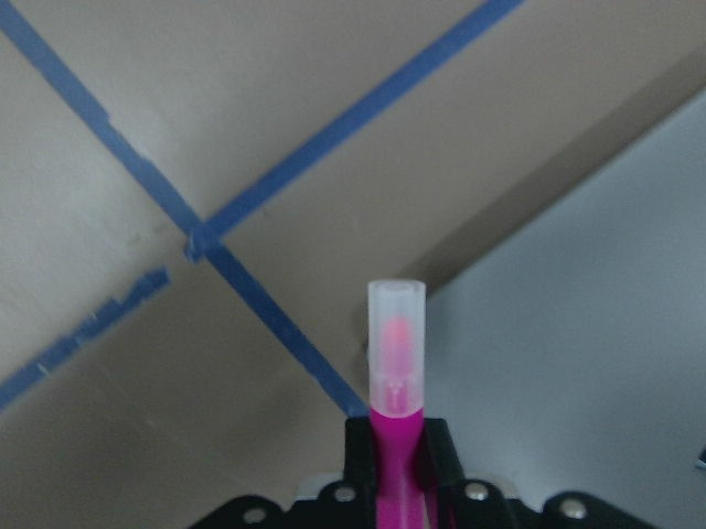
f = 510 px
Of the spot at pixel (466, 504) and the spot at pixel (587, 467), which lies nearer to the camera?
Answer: spot at pixel (466, 504)
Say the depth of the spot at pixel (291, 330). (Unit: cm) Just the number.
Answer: 23.0
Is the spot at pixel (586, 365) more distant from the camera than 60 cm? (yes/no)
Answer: no
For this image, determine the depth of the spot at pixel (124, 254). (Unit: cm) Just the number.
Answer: 21.9
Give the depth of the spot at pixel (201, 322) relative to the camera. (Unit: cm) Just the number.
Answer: 22.6
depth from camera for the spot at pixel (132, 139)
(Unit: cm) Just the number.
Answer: 21.3
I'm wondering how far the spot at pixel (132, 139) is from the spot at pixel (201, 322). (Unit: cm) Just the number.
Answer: 8.2
